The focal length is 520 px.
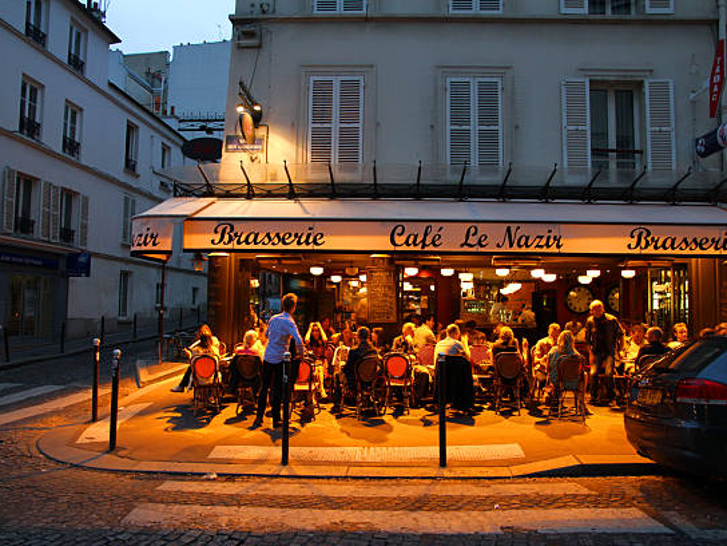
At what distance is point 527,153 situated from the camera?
395 inches

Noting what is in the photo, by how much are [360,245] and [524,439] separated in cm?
359

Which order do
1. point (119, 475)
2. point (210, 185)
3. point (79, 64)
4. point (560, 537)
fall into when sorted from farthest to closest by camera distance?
point (79, 64)
point (210, 185)
point (119, 475)
point (560, 537)

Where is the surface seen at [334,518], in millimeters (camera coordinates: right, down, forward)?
(-227, 1940, 4092)

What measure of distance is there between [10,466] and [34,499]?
4.52ft

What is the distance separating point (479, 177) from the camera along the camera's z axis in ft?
32.6

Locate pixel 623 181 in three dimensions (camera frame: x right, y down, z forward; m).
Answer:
(4.91, -1.73, 9.73)

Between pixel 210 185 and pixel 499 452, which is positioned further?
pixel 210 185

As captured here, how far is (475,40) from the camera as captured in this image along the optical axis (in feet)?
34.0

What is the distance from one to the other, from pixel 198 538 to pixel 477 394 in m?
6.16

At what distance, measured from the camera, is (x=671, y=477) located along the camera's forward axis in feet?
16.8

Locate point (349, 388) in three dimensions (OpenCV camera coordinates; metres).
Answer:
(-0.22, 1.83, 8.20)

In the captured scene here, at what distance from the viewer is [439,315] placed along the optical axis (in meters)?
13.2

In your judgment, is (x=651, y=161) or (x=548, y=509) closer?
(x=548, y=509)

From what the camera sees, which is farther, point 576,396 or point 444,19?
point 444,19

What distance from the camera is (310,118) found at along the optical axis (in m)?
10.3

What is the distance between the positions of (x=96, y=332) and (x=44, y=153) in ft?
24.4

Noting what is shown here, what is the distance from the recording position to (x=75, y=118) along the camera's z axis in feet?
67.8

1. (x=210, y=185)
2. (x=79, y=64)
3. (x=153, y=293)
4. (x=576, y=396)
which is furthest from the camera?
(x=153, y=293)

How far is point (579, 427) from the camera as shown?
7.04 metres

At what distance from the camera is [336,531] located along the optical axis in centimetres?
381

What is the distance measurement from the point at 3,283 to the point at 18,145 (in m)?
4.58

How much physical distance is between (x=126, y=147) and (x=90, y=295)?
769 cm
